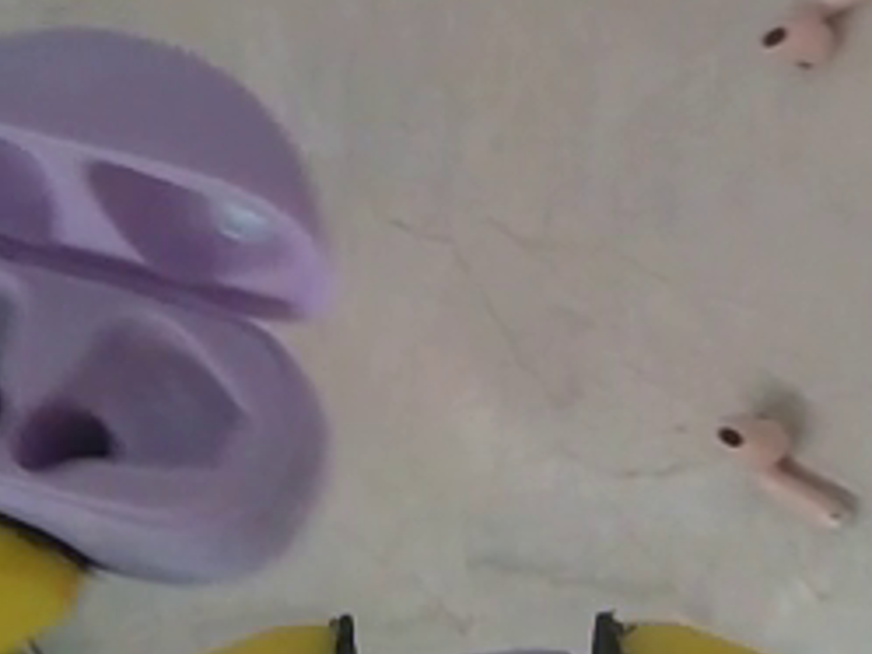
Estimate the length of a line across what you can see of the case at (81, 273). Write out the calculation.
Actual span ≈ 4.3 cm
Edge pixels: (32, 527), (127, 36)
Span in the image = sqrt((127 - 32)^2 + (527 - 36)^2) = 500 px
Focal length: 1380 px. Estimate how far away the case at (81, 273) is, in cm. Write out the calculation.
Depth = focal length * actual span / span in the image = 1380 * 4.3 / 500 = 11.9 cm
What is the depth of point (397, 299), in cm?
39.3
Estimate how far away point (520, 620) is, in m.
0.34
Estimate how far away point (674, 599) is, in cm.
31.1
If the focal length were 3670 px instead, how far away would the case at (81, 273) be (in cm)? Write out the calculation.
Depth = focal length * actual span / span in the image = 3670 * 4.3 / 500 = 31.6 cm
